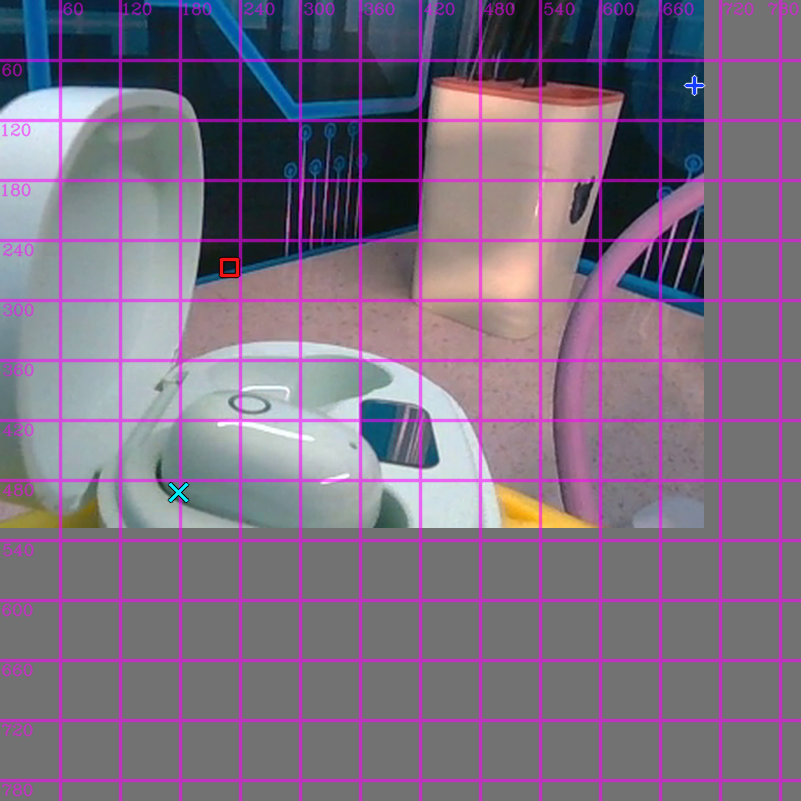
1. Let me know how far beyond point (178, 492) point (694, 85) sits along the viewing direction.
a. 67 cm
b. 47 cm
a
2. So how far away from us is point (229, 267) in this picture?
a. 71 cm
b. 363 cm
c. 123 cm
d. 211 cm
a
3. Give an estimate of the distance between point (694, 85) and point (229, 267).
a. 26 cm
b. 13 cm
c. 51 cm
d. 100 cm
c
